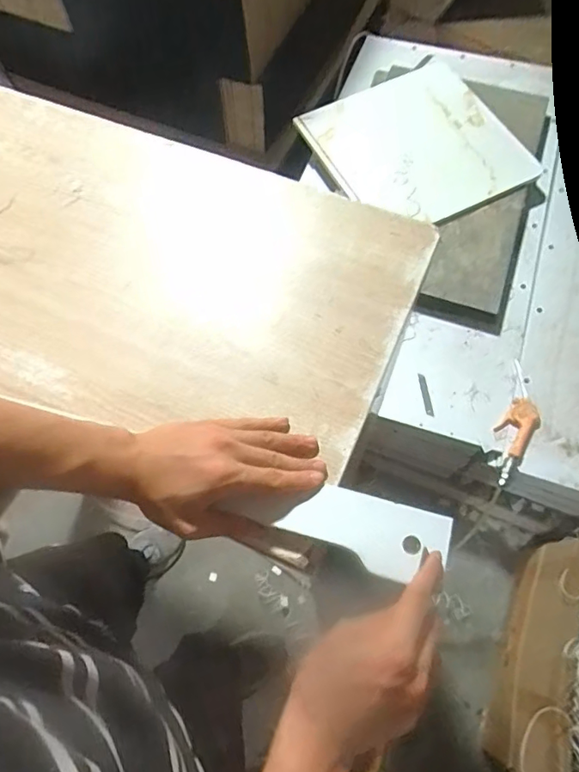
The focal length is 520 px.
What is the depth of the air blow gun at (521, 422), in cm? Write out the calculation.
Edges: (516, 359), (500, 487)
True size: about 26.3 cm
Apparent size = sqrt((516 - 500)^2 + (487 - 359)^2) = 129 px
Depth = focal length * true size / apparent size = 520 * 26.3 / 129 = 106.0 cm
